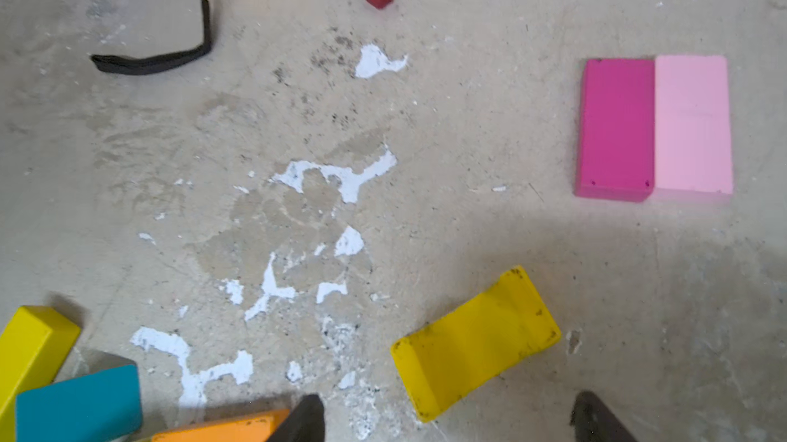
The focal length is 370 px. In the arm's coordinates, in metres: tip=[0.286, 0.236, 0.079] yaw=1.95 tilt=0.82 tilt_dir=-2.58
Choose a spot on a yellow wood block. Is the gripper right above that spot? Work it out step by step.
Yellow wood block: at (467, 347)
Where the gripper would land: (468, 391)
Gap right in the image ≈ 0.000 m
Gap up in the image ≈ 0.015 m
Image right, in the arm's axes = (cos(yaw), sin(yaw)) = (cos(1.95), sin(1.95)) = (-0.370, 0.929)
Image up, in the arm's axes = (-sin(yaw), cos(yaw)) = (-0.929, -0.370)
Move = gap right × image right + gap up × image up = 0.000 × (-0.370, 0.929) + 0.015 × (-0.929, -0.370) = (-0.014, -0.006) m
Goal = tip + move = (0.286, 0.236) + (-0.014, -0.006) = (0.272, 0.230) m
Length of the move = √((-0.014)² + (-0.006)²) = 0.015 m
Lined up (within 0.02 m)? 0.015 < 0.02, so yes
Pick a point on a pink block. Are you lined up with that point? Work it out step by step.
Pink block: at (614, 158)
Where the gripper would land: (468, 391)
Gap right in the image ≈ 0.065 m
Gap up in the image ≈ 0.086 m
Image right, in the arm's axes = (cos(yaw), sin(yaw)) = (cos(1.95), sin(1.95)) = (-0.370, 0.929)
Image up, in the arm's axes = (-sin(yaw), cos(yaw)) = (-0.929, -0.370)
Move = gap right × image right + gap up × image up = 0.065 × (-0.370, 0.929) + 0.086 × (-0.929, -0.370) = (-0.104, 0.029) m
Goal = tip + move = (0.286, 0.236) + (-0.104, 0.029) = (0.182, 0.265) m
Length of the move = √((-0.104)² + 0.029²) = 0.108 m
Lined up (within 0.02 m)? 0.108 ≥ 0.02, so no
